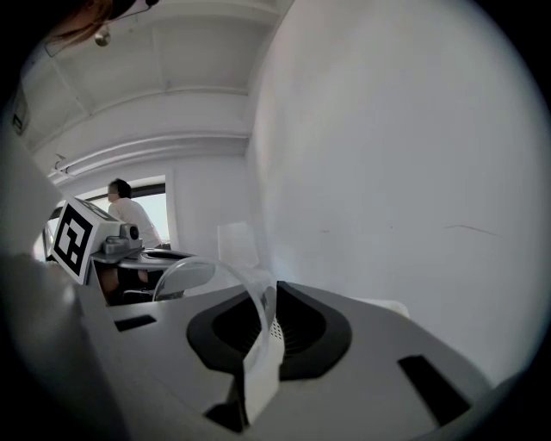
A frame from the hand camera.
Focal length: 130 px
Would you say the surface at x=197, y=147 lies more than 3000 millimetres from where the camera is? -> no
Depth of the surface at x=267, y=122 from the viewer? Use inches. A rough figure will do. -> 34
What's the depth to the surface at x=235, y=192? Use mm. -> 1657
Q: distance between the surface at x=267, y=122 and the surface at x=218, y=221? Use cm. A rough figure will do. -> 123
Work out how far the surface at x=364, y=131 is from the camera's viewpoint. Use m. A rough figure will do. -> 0.29
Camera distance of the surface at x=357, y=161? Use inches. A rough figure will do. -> 13
